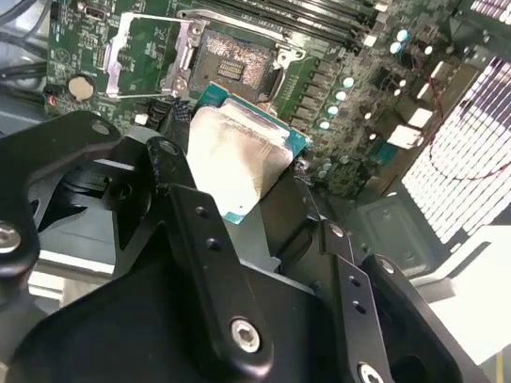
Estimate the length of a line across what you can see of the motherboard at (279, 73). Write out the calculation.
Real span ≈ 32.0 cm
Endpoints: (47, 73), (455, 73)
Span in pixels = 455 - 47 = 408 px
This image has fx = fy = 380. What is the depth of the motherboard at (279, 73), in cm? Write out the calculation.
Depth = focal length * real span / span in pixels = 380 * 32.0 / 408 = 29.8 cm
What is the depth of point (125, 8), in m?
0.275
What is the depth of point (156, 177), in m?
0.095
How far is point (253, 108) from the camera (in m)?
0.138
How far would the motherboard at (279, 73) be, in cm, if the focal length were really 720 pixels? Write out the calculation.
Depth = focal length * real span / span in pixels = 720 * 32.0 / 408 = 56.5 cm
